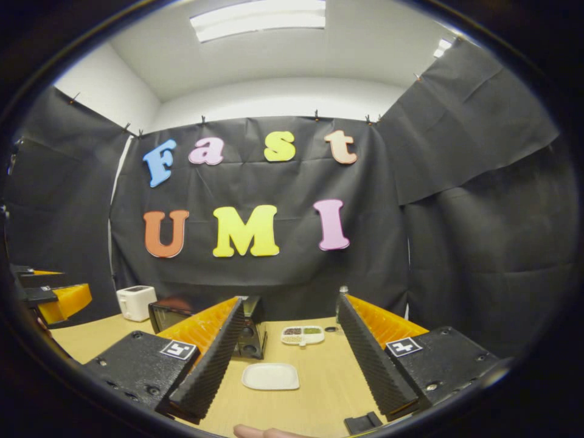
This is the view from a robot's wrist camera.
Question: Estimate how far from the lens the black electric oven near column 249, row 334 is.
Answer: 43 centimeters

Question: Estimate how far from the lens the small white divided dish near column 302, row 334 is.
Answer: 61 centimeters

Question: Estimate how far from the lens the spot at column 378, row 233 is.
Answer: 104 centimeters

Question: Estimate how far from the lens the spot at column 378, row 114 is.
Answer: 135 centimeters

